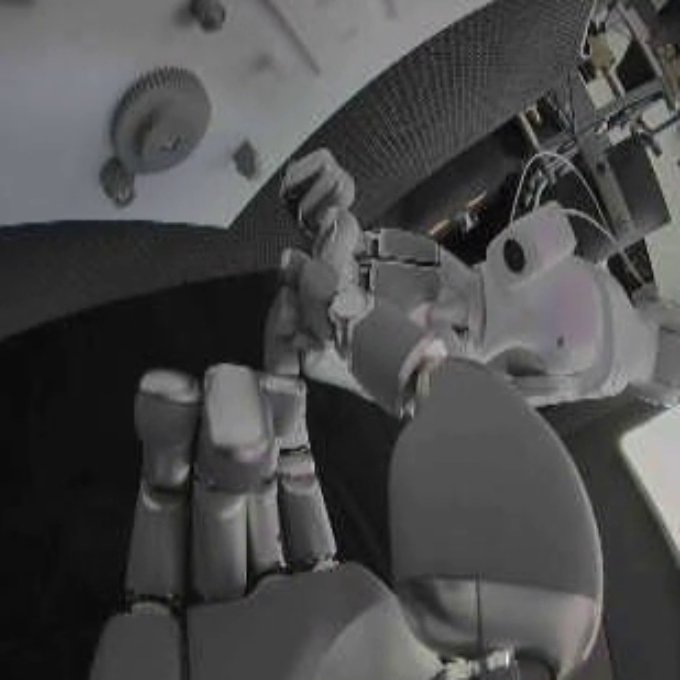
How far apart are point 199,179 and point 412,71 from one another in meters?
0.221

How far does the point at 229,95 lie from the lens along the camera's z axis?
16.9 cm

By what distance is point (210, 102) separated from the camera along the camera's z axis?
0.499 ft

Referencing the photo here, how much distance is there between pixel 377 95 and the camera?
270 mm

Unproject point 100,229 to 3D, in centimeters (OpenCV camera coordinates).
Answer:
(-18.3, -7.5, 18.0)

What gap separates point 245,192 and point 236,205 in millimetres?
17

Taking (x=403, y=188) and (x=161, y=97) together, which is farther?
(x=403, y=188)

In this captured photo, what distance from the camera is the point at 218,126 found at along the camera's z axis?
18.6cm

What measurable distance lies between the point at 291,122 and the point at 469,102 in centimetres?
29.7

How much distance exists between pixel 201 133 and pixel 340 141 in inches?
7.43

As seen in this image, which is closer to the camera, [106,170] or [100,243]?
[106,170]

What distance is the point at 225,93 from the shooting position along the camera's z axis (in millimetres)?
165

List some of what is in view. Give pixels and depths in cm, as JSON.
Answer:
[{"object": "small gear", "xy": [155, 117], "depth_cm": 12.9}]

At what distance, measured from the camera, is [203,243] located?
1.032ft

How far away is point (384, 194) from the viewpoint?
0.561m

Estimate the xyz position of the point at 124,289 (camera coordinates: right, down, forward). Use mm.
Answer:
(-229, -51, 266)

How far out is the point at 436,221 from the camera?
54.40 inches

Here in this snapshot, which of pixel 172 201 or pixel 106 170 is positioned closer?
pixel 106 170
